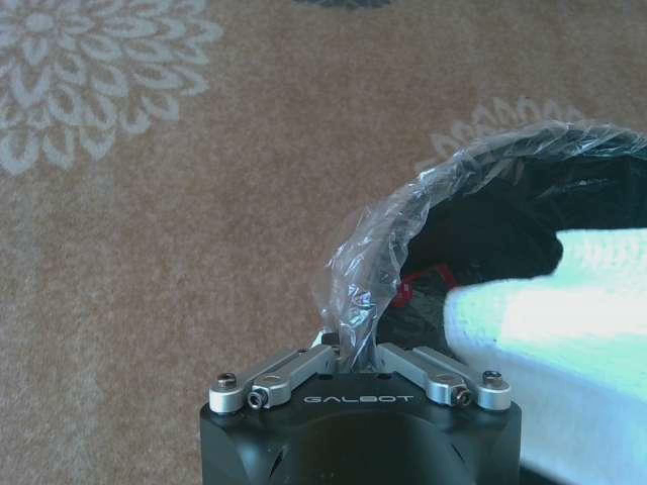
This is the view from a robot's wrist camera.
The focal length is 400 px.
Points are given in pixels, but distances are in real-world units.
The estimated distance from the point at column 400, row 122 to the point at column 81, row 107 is 414 millimetres.
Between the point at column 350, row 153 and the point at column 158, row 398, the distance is 368 millimetres.
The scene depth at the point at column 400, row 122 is 564 millimetres.
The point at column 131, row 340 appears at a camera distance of 408 millimetres.
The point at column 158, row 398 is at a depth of 395 millimetres.
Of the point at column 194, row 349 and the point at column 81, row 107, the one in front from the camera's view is the point at column 194, row 349.
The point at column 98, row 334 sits 404 millimetres from the camera.
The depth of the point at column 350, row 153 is 532 millimetres.
